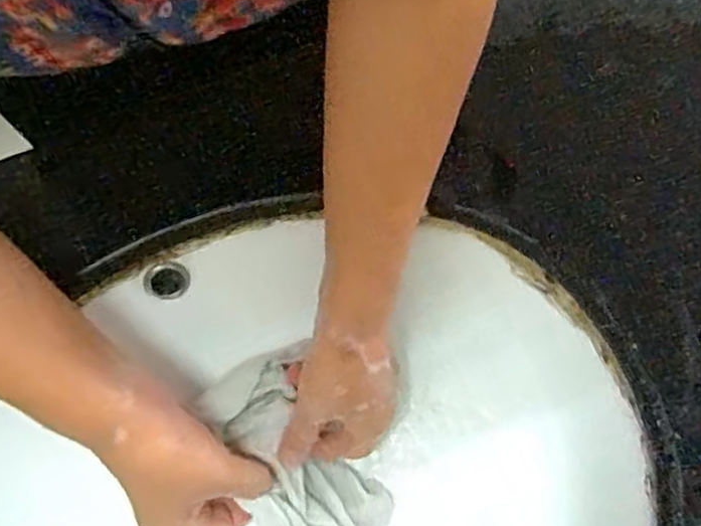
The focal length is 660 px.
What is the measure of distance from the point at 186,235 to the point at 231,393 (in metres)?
0.109

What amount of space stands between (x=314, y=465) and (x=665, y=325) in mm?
260

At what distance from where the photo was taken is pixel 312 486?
0.476 meters

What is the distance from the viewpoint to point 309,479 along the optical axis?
47.5cm

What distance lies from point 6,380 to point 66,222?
27.6cm

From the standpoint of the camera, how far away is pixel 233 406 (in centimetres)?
45.8

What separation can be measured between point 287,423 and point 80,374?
5.39 inches

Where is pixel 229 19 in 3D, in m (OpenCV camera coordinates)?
(-0.058, -0.122, 0.346)

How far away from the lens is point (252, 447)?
1.476ft

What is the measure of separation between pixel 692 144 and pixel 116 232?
476 millimetres

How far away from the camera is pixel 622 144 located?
418mm

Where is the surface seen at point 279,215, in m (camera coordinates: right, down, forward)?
(-0.044, -0.031, 0.452)

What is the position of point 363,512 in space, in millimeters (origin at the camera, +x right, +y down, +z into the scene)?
(12, 179, 479)

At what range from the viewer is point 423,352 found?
1.578 ft

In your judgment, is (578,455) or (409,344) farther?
(409,344)

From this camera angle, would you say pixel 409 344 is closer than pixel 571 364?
No

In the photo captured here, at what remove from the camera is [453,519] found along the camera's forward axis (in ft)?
1.571

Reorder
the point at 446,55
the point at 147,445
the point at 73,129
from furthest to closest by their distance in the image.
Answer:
the point at 73,129 → the point at 147,445 → the point at 446,55

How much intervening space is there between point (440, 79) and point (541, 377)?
0.228m

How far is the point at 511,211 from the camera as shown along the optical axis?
41.2cm

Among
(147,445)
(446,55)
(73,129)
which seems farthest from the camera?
(73,129)

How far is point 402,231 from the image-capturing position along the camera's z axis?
1.200 ft

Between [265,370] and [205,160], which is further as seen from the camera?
[205,160]
